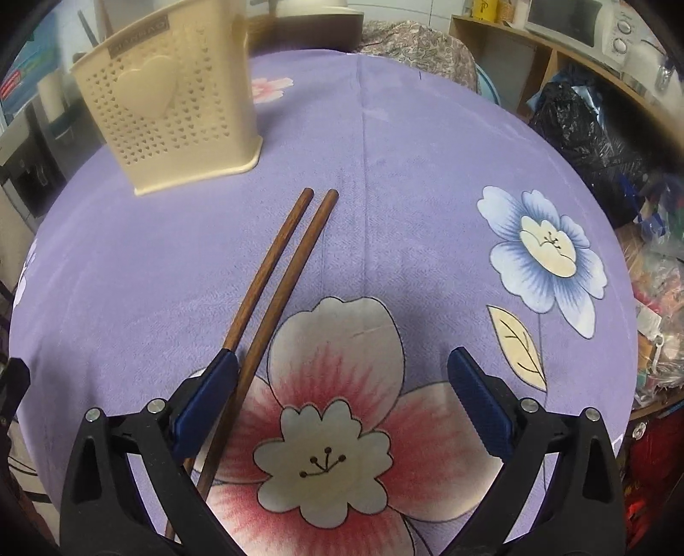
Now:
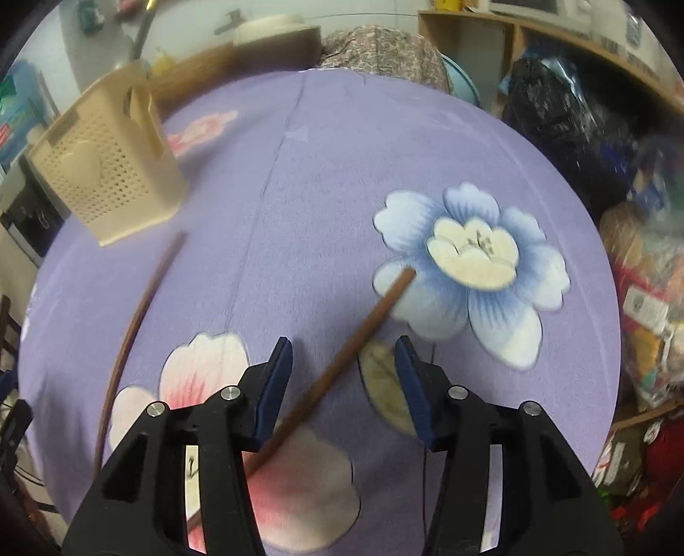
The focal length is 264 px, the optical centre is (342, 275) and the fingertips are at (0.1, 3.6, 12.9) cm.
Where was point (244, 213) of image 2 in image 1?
[347, 179]
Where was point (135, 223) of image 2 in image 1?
[195, 170]
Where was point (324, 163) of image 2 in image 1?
[414, 147]
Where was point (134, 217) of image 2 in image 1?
[196, 163]
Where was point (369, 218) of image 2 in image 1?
[472, 205]
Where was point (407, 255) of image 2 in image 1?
[509, 241]
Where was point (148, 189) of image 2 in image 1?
[230, 131]
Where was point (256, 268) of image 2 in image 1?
[382, 235]
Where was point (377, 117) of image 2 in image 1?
[445, 114]
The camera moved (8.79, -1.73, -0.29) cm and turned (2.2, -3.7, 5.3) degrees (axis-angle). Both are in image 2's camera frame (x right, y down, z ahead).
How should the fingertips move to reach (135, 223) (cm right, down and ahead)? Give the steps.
Same point in image 1: (195, 170)
Lens distortion: too large to triangulate
Depth ≈ 19.8 cm
Right of the camera ≈ -20.6 cm
Down from the camera ≈ -5.2 cm
From the fingertips = (right, down, depth) − fingertips = (-20.6, -5.2, 19.8) − (0.1, 3.6, 12.9) = (-20.7, -8.8, 6.9) cm
Between the fingers? no
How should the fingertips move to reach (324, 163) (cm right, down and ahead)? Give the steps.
Same point in image 1: (414, 147)
Lens distortion: too large to triangulate
Depth ≈ 22.1 cm
Right of the camera ≈ -1.6 cm
Down from the camera ≈ -10.1 cm
From the fingertips = (right, down, depth) − fingertips = (-1.6, -10.1, 22.1) − (0.1, 3.6, 12.9) = (-1.7, -13.7, 9.2) cm
Between the fingers? no
